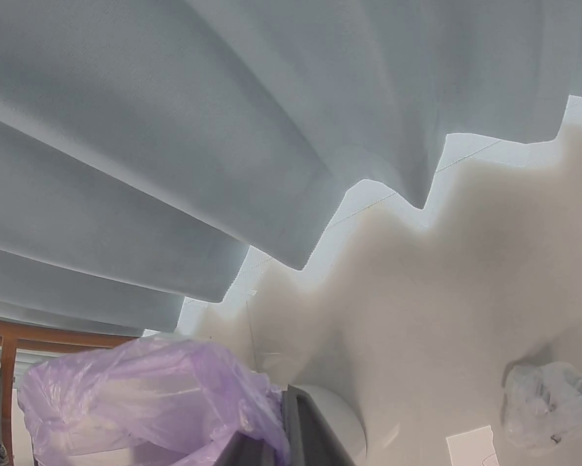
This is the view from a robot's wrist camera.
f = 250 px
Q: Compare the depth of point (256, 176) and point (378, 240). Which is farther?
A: Point (378, 240).
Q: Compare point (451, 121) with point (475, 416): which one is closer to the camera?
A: Point (475, 416).
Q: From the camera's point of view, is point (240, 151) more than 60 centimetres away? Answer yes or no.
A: No.
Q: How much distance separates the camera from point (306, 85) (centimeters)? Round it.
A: About 25 centimetres.
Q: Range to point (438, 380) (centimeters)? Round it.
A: About 27 centimetres.
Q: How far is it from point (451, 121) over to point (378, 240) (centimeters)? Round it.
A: About 21 centimetres.
